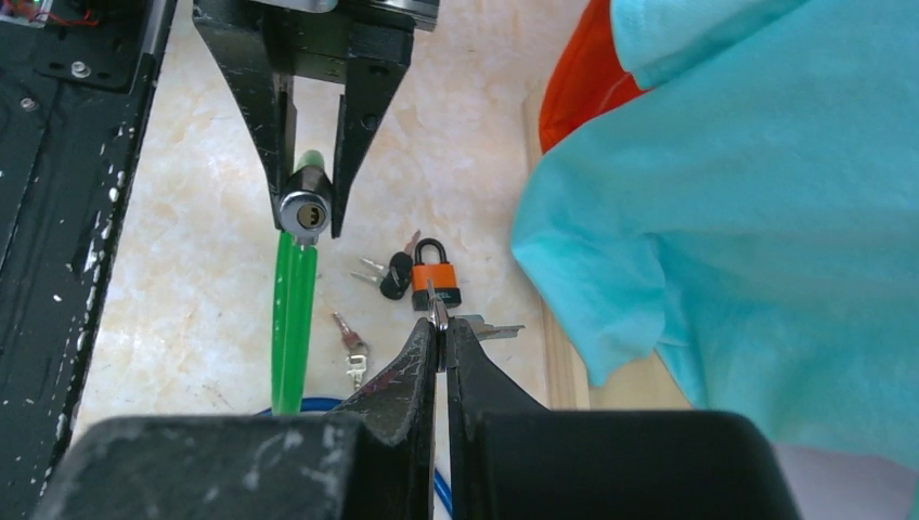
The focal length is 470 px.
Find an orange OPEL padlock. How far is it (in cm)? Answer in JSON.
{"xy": [438, 273], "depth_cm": 45.7}
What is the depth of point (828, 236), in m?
0.295
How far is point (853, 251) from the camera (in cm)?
29.6
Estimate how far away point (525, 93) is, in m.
0.580
